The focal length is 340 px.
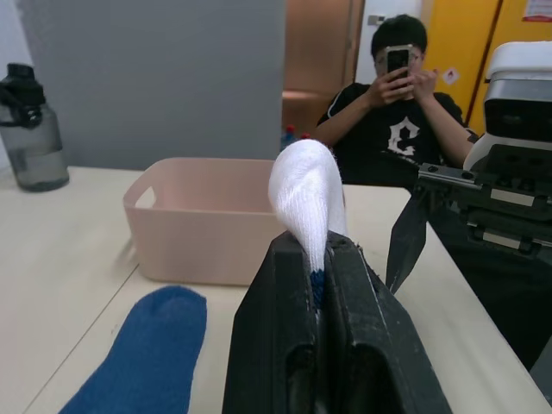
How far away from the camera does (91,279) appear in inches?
15.22

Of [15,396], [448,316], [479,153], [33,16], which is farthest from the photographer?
[33,16]

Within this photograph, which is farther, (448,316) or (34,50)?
(34,50)

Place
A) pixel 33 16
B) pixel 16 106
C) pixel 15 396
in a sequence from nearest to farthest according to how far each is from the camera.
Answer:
pixel 15 396 < pixel 16 106 < pixel 33 16

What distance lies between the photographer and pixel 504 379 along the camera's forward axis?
0.278 meters

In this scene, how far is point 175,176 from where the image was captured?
0.469 metres

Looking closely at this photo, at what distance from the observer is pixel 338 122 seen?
97.9 centimetres

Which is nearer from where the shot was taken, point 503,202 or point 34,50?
point 503,202

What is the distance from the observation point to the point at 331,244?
0.249 ft

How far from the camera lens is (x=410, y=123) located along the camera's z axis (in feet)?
3.239

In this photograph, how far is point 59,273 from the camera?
39.4cm

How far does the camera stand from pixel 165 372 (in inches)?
10.49

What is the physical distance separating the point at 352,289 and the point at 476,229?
0.155 metres

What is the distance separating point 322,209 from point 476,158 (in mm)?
146

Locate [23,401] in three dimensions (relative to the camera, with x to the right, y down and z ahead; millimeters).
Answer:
(-189, 146, 253)

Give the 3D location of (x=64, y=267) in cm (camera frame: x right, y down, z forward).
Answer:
(-25.3, 7.3, 40.5)

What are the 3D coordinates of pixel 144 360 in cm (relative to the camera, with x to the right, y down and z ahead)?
(-10.6, 12.5, 27.3)

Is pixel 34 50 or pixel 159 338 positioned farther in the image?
pixel 34 50

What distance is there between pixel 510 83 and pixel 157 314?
0.314m

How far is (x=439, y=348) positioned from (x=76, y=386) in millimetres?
308

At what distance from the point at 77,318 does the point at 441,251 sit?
433 millimetres

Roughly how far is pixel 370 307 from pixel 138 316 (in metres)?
0.301

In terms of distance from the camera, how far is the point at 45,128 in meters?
0.566
